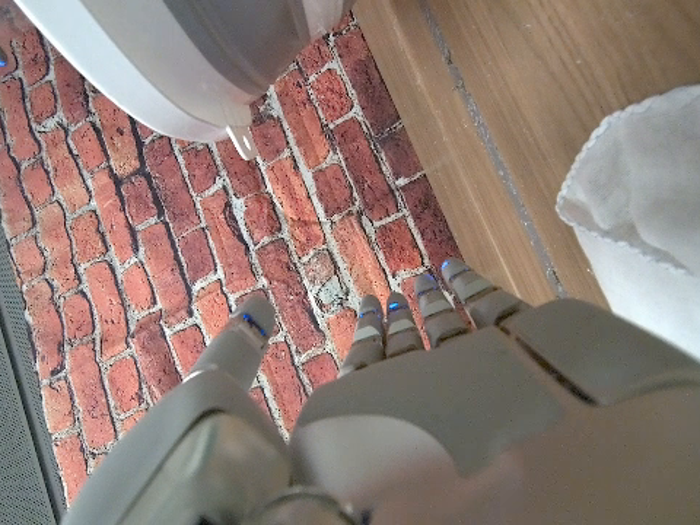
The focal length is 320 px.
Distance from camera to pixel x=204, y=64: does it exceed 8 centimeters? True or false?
true
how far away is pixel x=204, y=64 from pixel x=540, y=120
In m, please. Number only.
0.190
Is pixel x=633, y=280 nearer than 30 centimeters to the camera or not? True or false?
true
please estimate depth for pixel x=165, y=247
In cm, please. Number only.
61.8
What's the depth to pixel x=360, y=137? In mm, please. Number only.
585
